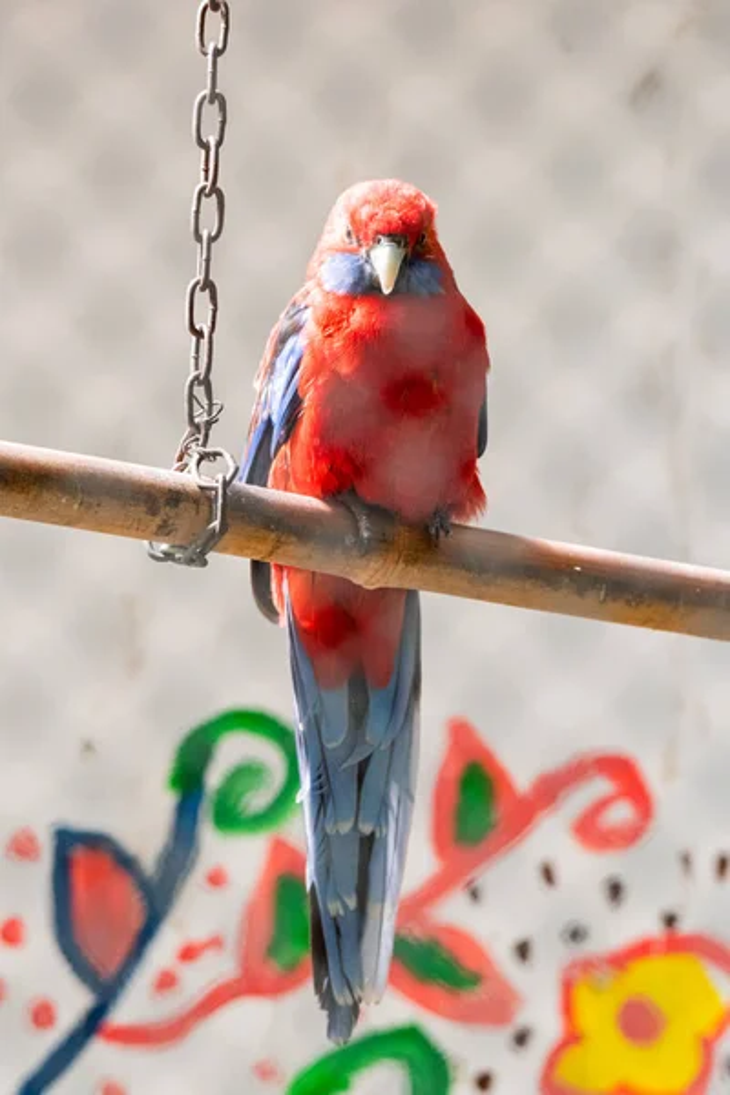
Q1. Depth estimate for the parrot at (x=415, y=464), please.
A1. 83.4 centimeters

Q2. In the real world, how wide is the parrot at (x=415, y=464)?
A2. 8.7 centimeters

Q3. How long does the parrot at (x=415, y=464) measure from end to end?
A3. 33.5 centimeters

